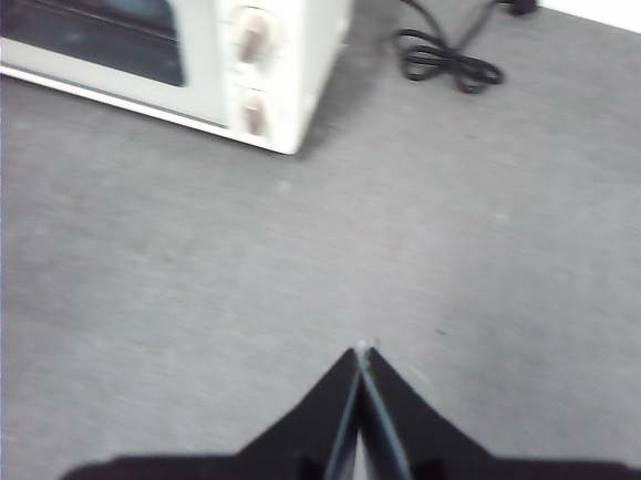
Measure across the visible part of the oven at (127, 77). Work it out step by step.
Real span ≈ 30.3 cm
Edge pixels: (12, 77), (329, 77)
Span in pixels = 329 - 12 = 317 px
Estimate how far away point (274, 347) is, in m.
0.414
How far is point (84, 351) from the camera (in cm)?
38.7
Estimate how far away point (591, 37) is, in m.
0.701
